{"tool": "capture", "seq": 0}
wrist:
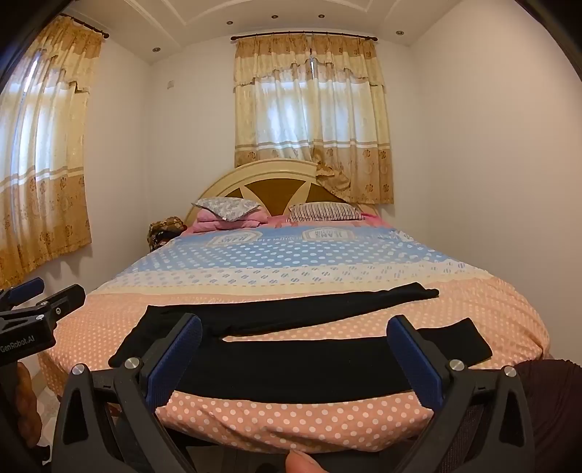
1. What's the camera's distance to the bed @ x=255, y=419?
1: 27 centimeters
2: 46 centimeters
1: 27 centimeters
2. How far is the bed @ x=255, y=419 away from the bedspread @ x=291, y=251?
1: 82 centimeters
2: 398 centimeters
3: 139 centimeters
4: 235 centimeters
1: 82 centimeters
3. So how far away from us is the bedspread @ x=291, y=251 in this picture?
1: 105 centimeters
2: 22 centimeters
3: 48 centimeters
1: 105 centimeters
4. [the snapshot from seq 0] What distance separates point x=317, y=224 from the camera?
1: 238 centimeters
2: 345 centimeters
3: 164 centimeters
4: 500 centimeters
3: 164 centimeters
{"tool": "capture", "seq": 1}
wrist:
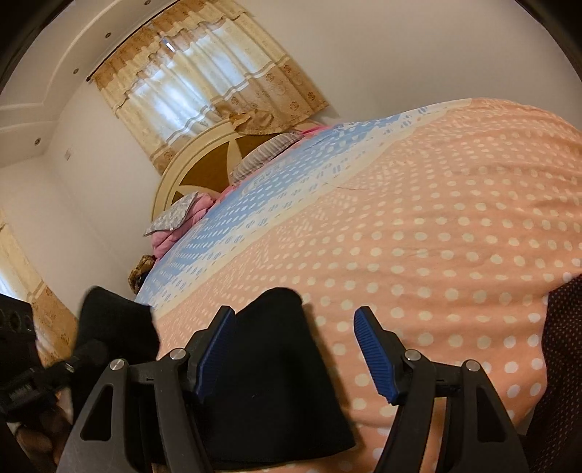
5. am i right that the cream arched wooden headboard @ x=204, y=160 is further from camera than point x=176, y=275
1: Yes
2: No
1: Yes
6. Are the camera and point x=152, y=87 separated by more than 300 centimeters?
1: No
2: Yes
1: No
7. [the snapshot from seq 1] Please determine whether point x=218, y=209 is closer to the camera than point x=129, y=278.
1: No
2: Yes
2: Yes
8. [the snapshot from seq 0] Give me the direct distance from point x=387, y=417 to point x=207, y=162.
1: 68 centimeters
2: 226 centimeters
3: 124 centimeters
2: 226 centimeters
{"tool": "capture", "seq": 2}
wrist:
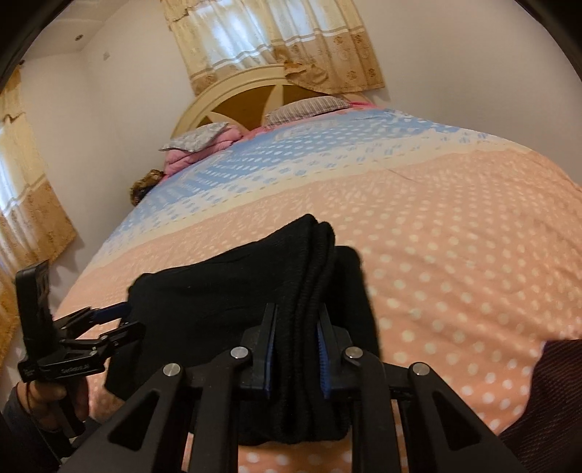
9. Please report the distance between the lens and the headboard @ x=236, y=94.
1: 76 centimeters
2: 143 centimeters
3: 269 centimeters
2: 143 centimeters
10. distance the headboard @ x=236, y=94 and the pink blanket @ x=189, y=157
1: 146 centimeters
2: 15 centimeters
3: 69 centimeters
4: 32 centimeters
3: 69 centimeters
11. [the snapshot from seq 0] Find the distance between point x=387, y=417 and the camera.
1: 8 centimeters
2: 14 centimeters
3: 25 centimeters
3: 25 centimeters
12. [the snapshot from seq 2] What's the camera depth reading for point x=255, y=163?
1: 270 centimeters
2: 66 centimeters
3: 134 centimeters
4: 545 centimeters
2: 66 centimeters
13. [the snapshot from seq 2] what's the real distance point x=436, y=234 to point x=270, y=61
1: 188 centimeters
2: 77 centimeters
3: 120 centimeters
1: 188 centimeters
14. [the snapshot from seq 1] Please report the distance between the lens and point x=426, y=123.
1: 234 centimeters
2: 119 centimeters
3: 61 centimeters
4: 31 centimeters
4: 31 centimeters
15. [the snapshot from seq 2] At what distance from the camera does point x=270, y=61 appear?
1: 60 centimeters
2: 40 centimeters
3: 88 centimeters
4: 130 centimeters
4: 130 centimeters
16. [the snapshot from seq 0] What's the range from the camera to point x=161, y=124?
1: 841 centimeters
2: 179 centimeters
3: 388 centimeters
2: 179 centimeters
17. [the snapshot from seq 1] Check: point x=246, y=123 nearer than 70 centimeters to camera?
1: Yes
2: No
2: No
